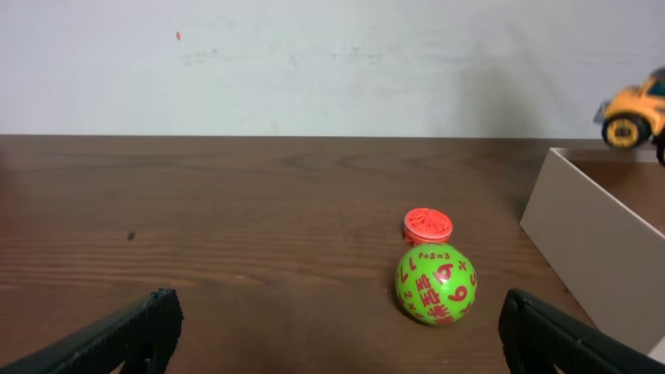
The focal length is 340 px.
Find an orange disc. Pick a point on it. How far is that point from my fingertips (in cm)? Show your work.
Where the fingertips would meet: pixel (332, 307), depth ≈ 9.5 cm
Orange disc: pixel (428, 223), depth ≈ 36.7 cm
Forward = object depth - fingertip depth = 36.7 - 9.5 = 27.2 cm
Right of the fingertips ≈ 10.2 cm
Down from the fingertips ≈ 0.6 cm
Distance = sqrt(forward^2 + right^2 + down^2) = sqrt(27.2^2 + 10.2^2 + 0.6^2) = 29.1 cm
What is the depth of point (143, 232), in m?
0.381
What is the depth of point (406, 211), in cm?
42.9
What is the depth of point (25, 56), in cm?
52.9
